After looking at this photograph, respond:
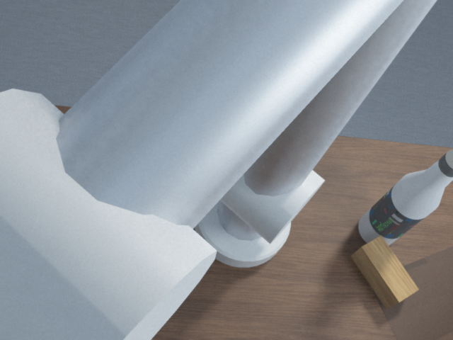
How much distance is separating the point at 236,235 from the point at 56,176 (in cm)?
58.8

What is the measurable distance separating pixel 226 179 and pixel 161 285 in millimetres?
66

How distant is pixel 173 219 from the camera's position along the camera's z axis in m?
0.257

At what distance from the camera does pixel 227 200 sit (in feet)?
2.394

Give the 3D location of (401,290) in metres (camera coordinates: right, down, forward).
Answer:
(0.247, 0.169, 0.830)

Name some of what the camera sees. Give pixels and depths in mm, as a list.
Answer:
- block [384,272]: 837 mm

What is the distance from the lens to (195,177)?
0.256 metres

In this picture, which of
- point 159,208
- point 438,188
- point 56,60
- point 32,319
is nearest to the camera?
point 32,319

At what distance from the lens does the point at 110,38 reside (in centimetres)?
197.8

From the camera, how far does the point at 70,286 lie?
8.62 inches

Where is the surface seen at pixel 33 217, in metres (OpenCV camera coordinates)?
(-0.075, 0.018, 0.228)

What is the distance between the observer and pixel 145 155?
0.245 metres

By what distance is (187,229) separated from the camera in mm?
265

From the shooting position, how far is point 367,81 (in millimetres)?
514

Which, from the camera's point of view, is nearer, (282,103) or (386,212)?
(282,103)

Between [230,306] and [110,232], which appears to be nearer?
[110,232]

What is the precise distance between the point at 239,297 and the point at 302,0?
0.613m

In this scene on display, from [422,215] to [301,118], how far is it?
31.3cm
